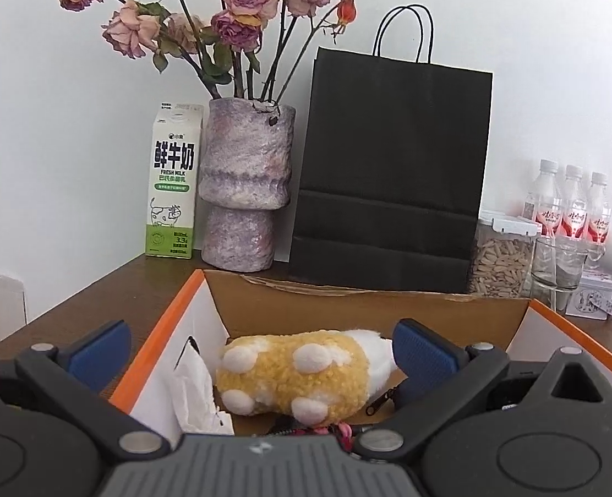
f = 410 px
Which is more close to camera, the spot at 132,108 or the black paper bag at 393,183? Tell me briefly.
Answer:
The black paper bag at 393,183 is closer to the camera.
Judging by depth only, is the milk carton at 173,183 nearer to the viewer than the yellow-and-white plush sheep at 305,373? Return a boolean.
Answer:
false
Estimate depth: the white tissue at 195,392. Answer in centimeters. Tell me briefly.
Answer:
18.9 centimeters.
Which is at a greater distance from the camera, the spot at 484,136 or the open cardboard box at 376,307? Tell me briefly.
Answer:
The spot at 484,136, it's more distant.
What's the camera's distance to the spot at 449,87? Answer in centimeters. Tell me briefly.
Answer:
Estimated at 50.5 centimeters.
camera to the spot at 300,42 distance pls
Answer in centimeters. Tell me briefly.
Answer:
That's 58.4 centimeters.
